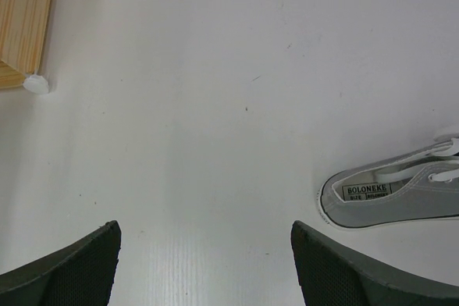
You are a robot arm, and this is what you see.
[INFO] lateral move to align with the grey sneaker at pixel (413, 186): Right 196 millimeters
